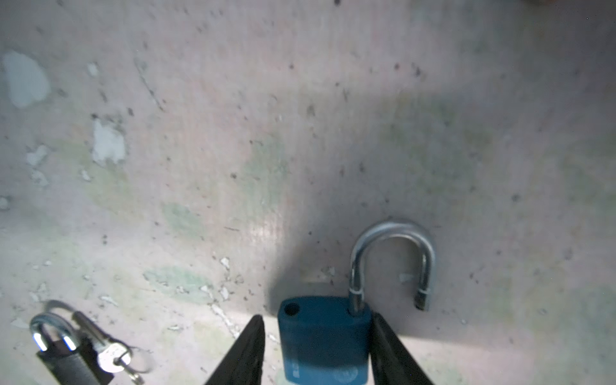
Quick one: depth of the blue padlock at (323, 340)?
(A) 0.042 m (B) 0.175 m (C) 0.086 m
C

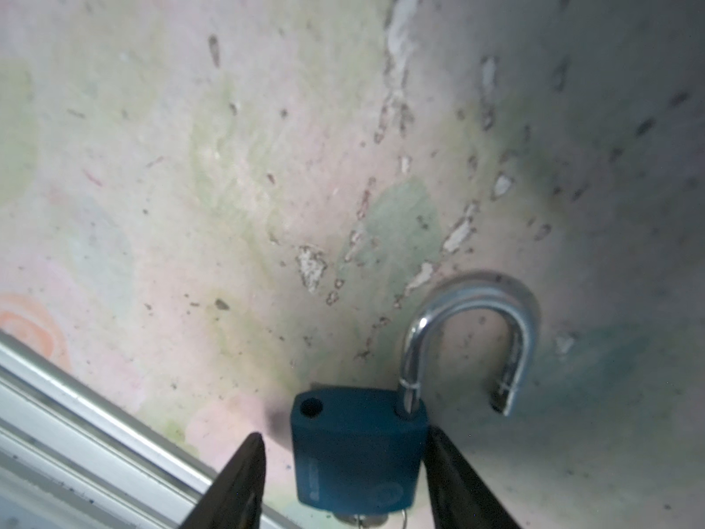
Quick one: depth of the key at (356, 513)?
(A) 0.087 m (B) 0.049 m
A

